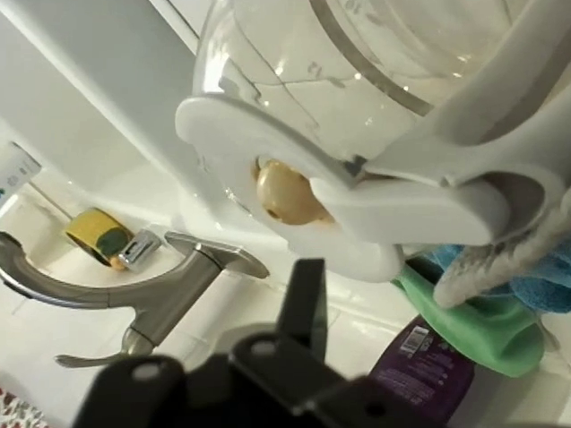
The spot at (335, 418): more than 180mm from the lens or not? nope
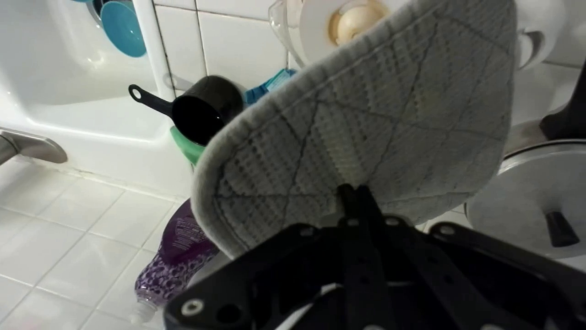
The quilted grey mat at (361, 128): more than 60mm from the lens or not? yep
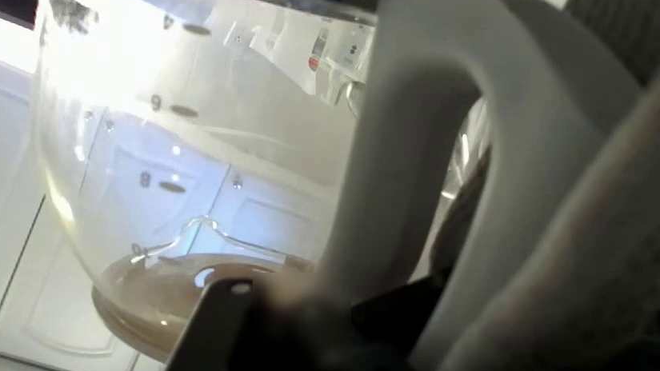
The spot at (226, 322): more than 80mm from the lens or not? yep
